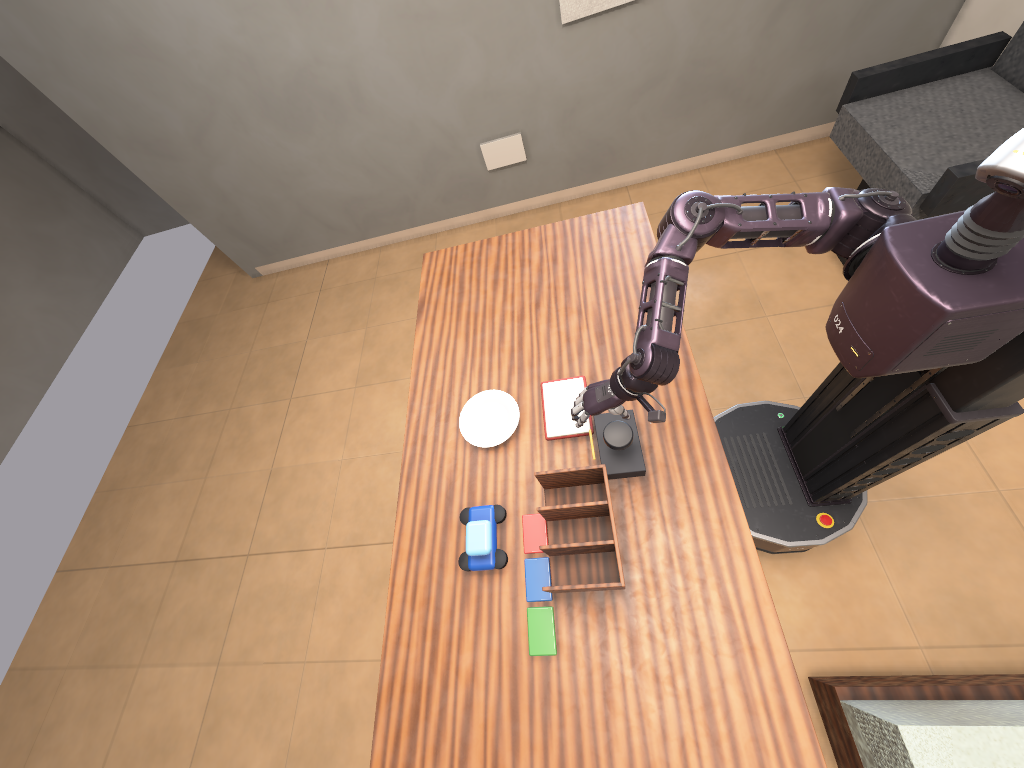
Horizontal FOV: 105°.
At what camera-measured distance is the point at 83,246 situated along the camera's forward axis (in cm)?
353.3

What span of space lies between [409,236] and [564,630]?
275.6cm

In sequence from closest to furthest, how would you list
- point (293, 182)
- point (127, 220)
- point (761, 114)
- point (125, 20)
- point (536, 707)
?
1. point (536, 707)
2. point (125, 20)
3. point (761, 114)
4. point (293, 182)
5. point (127, 220)

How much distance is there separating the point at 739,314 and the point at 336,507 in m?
2.25

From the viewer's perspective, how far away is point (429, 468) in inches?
43.80

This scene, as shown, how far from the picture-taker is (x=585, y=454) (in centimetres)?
102.2

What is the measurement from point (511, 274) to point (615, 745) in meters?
1.27

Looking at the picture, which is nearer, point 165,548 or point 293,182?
point 165,548

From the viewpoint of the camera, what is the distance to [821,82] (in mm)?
2148

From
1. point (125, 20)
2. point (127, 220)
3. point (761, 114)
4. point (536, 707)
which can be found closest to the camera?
point (536, 707)

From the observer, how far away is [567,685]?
0.80 metres

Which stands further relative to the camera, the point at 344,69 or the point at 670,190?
the point at 670,190

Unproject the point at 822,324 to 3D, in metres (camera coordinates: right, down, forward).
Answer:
(1.446, -0.277, 1.843)

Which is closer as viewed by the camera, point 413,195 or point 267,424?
point 267,424

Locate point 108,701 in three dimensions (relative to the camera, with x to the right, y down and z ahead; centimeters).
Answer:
(-185.2, 145.7, 181.6)

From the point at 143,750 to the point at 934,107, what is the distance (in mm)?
4261

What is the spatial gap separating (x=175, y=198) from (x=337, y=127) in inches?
50.08

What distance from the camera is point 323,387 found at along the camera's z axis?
242.9 centimetres

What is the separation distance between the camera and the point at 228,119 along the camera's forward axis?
2.19 m

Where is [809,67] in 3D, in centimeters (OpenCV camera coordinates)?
(156.8, -166.8, 208.5)

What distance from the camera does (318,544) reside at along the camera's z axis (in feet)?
6.35

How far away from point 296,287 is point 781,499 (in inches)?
127.26

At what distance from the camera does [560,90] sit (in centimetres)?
213.2
